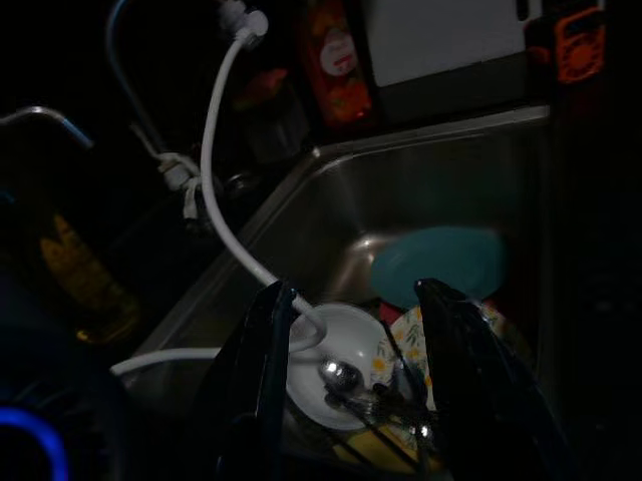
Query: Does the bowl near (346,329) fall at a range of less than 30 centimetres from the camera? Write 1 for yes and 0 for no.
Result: 0
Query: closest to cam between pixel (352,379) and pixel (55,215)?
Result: pixel (55,215)
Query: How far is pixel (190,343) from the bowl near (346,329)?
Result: 18.9 centimetres
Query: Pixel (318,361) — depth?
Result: 50.1 centimetres
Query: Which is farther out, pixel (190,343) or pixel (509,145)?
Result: pixel (509,145)
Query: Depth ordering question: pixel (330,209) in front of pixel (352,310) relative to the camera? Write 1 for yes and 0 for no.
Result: 0
